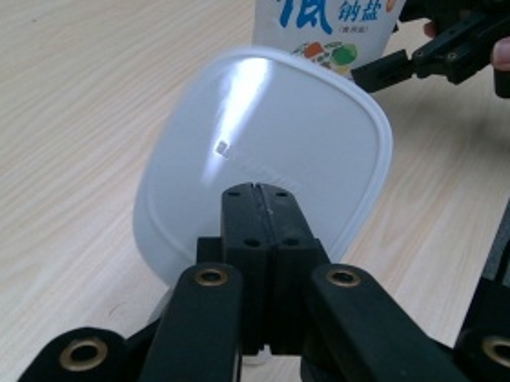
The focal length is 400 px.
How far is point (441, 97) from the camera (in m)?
0.393
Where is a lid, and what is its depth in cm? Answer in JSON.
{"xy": [270, 155], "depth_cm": 14.3}
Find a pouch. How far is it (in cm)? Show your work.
Pixel: (325, 28)
Opposite edges: (254, 39), (388, 39)
Size in pixels = 388 − 254 = 134 px
Physical size ≈ 9.7 cm
Depth = focal length × physical size / size in pixels = 400 × 9.7 / 134 = 29.0 cm
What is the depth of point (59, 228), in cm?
27.2
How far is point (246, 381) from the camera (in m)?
0.224
